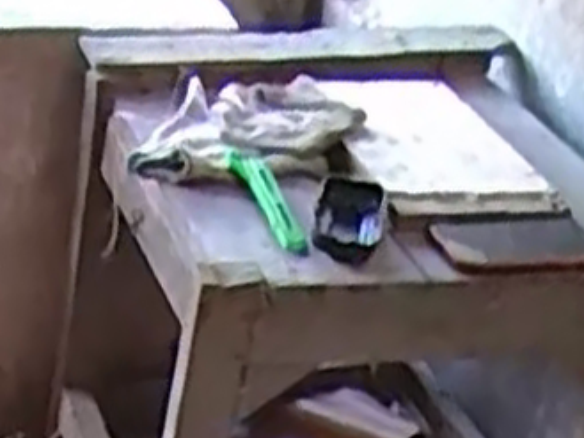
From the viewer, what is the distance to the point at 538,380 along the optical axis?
151.3cm

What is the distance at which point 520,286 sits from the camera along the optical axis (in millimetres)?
1031

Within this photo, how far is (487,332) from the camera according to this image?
3.536 ft

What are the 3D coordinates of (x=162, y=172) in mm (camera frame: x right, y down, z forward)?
(-107, -38, 1087)

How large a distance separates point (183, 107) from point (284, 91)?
3.80 inches

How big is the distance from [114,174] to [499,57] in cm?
45.5

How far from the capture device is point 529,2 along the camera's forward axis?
139.4cm

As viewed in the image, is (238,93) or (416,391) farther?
(416,391)

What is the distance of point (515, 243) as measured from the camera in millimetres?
1089

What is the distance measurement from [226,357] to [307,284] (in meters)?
0.087

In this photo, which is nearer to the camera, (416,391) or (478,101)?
(478,101)

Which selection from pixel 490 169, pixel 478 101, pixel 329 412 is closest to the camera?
pixel 490 169

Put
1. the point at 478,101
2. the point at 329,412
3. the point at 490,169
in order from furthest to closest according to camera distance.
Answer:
the point at 329,412, the point at 478,101, the point at 490,169

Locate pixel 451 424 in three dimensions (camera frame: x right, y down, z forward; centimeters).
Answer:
(19.0, 24.8, 161.3)

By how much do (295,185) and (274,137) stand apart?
0.067 metres

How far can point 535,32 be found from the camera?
139.5cm

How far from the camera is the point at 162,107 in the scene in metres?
1.226

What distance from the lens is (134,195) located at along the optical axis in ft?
3.753

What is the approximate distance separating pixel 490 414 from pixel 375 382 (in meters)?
0.138

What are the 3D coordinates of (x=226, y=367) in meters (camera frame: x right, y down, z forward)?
(-0.050, 0.115, 1.014)

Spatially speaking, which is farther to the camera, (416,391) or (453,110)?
(416,391)

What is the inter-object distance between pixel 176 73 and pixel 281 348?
1.136 feet

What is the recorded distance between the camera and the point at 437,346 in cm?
107.5
